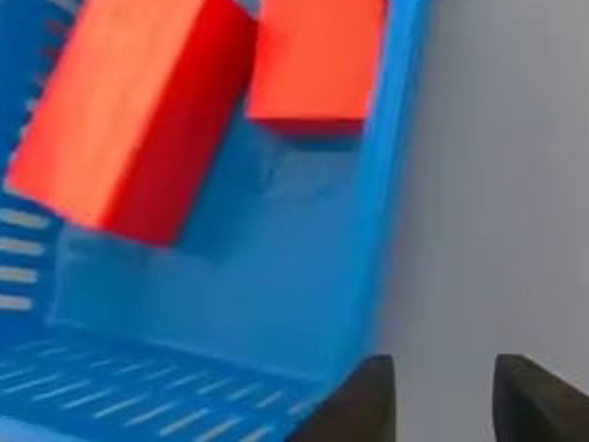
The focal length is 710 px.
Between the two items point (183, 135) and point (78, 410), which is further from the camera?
point (183, 135)

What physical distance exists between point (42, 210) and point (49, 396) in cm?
6.4

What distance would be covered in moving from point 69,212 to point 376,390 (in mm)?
96

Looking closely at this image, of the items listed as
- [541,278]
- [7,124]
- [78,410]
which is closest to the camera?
[78,410]

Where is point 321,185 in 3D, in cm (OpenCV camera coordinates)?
(0.7, -0.8, 17.4)

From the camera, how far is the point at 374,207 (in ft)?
0.412

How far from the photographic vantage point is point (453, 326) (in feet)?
0.537

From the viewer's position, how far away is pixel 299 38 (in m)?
0.162

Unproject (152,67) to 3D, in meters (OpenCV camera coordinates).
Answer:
(-0.030, -0.033, 0.159)

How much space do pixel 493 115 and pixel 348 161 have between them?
0.037 meters

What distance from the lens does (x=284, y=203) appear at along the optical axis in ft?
0.581

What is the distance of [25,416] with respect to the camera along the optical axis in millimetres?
131

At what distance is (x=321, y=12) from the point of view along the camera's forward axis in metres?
0.161

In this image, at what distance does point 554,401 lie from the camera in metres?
0.082

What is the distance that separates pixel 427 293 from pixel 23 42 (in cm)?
11.5

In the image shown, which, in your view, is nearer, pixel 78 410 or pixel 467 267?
pixel 78 410

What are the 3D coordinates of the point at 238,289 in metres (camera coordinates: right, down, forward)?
(-0.013, 0.017, 0.178)

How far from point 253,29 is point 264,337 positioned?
7.4 cm

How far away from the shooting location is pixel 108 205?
159 mm

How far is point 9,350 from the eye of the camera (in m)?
0.176

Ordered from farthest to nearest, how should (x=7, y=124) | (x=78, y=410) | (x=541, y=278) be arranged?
(x=7, y=124) → (x=541, y=278) → (x=78, y=410)

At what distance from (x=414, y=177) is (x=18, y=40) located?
101mm
